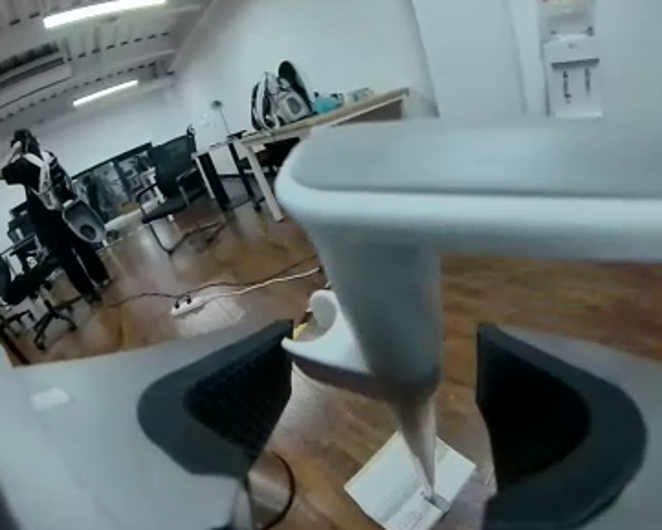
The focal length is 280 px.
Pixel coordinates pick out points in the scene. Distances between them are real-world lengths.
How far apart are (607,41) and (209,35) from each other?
14.718 ft

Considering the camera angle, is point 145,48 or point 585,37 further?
point 145,48

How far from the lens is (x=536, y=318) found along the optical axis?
811 millimetres

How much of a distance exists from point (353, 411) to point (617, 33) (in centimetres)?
208.4

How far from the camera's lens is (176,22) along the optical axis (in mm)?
3323

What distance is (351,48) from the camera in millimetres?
1799

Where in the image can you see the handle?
[389, 294]

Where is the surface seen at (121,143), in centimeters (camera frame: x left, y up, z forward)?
(434.6, 213.9, 473.6)

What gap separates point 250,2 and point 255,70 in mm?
794

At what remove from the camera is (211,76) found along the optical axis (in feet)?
11.544

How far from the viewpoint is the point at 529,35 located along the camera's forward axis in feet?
3.044

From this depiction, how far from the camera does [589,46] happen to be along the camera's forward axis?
66.1 centimetres

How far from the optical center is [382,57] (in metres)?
1.685

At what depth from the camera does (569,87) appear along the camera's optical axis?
0.855 meters

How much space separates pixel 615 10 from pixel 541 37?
1.462 feet

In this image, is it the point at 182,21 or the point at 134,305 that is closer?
the point at 134,305

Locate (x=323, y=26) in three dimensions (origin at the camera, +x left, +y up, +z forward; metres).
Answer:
(0.142, 1.997, 1.818)

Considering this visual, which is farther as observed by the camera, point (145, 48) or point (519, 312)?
point (145, 48)
